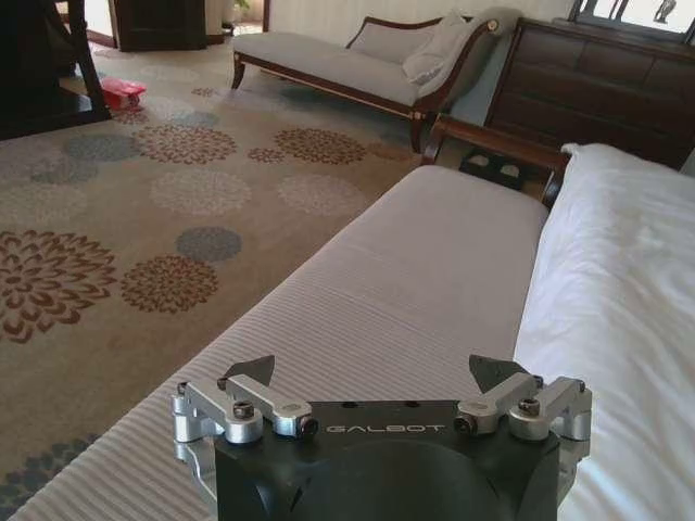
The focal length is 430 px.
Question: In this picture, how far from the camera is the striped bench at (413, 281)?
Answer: About 35.6in from the camera.

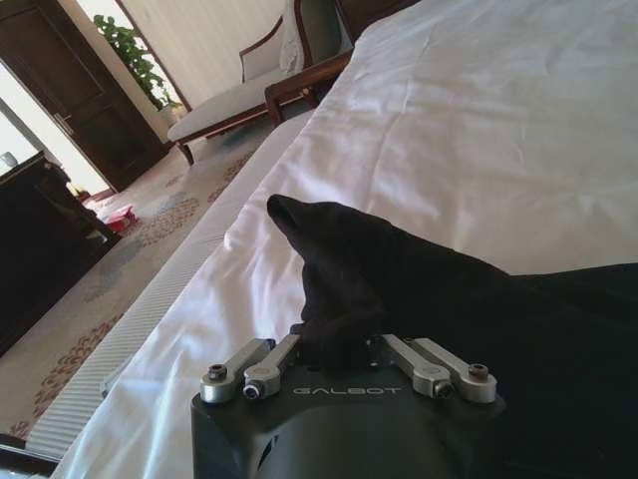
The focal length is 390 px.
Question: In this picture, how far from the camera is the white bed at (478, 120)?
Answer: About 20.4in from the camera.

